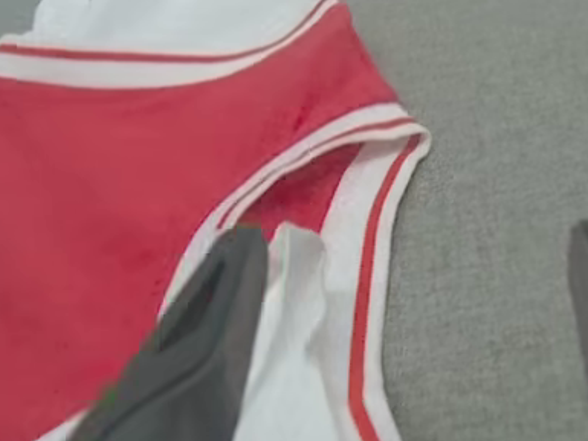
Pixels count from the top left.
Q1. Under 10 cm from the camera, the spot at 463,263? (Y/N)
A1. N

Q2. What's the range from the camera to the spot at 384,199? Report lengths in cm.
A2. 21.2 cm from the camera.

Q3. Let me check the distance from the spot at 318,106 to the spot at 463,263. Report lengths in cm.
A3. It comes to 7.8 cm.

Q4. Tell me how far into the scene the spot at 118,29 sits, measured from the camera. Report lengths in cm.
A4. The depth is 31.4 cm.

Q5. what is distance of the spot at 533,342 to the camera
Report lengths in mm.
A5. That's 170 mm.

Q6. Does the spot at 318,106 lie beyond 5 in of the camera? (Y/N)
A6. Y

